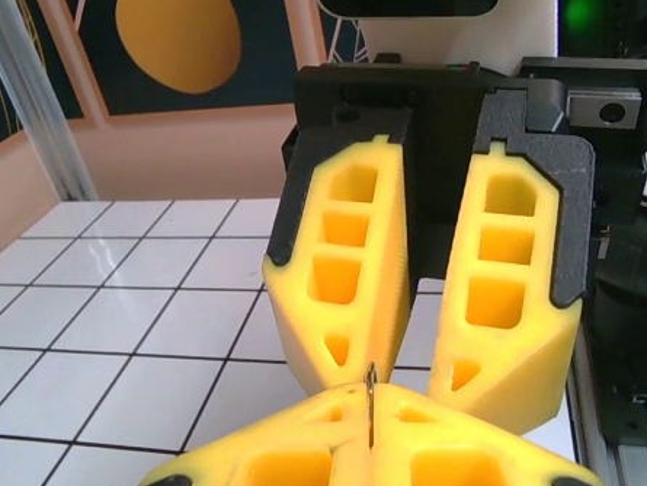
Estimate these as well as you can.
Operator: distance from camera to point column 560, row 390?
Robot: 115mm from the camera.
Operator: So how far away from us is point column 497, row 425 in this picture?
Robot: That's 108mm.
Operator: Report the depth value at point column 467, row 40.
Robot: Approximately 145mm.
